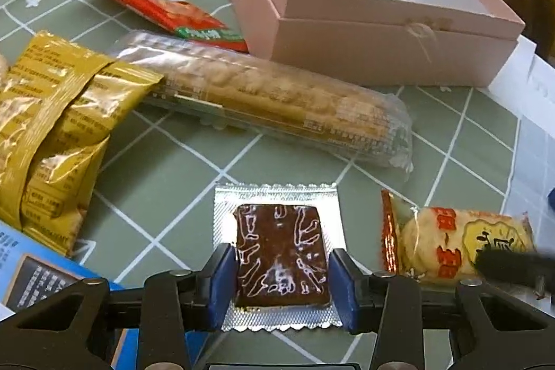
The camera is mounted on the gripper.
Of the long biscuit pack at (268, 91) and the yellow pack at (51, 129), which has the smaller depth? yellow pack
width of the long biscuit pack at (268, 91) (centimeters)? 3.8
